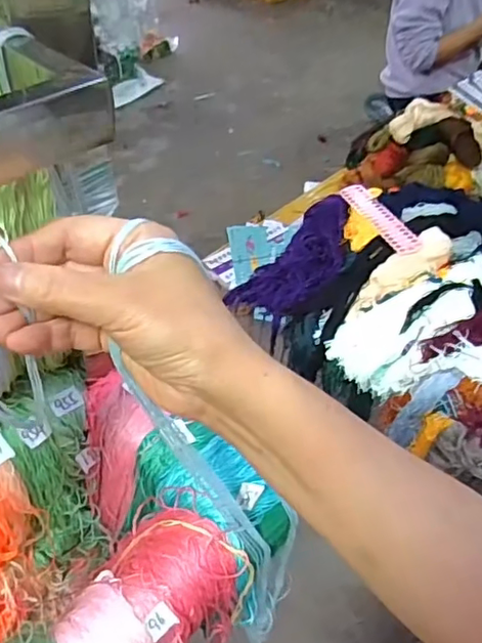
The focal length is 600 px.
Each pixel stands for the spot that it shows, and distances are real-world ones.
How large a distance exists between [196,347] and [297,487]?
0.296 ft

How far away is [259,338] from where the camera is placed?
1.20 metres

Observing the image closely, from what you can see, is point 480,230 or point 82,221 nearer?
point 82,221

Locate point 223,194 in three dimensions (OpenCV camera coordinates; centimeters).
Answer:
(-6.8, -48.9, 233.8)

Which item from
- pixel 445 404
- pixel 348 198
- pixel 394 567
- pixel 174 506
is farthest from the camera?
pixel 348 198

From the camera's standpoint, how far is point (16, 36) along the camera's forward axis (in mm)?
298

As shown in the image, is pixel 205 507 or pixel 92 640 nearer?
pixel 92 640

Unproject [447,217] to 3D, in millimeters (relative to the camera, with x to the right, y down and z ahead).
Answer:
(414, -207, 1224)

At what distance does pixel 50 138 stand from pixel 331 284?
37.75 inches

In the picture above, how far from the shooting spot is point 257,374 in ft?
0.92

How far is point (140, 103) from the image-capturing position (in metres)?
2.79

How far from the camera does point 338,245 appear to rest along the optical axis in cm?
127.8

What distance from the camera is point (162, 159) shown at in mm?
2536

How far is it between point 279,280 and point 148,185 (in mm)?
1326

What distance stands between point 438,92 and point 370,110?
10.47 inches

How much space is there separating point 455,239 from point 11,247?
1.06 m

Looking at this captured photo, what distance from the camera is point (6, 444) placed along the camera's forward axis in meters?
0.47

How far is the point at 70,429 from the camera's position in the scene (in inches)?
19.33

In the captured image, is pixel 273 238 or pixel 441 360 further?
pixel 273 238

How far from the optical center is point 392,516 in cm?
28.2

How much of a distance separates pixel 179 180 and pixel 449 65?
105.0 cm

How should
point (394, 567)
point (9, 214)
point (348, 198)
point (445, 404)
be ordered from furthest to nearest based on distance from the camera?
point (348, 198)
point (445, 404)
point (9, 214)
point (394, 567)

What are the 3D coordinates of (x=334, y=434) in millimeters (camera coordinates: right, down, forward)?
(45, 55, 285)
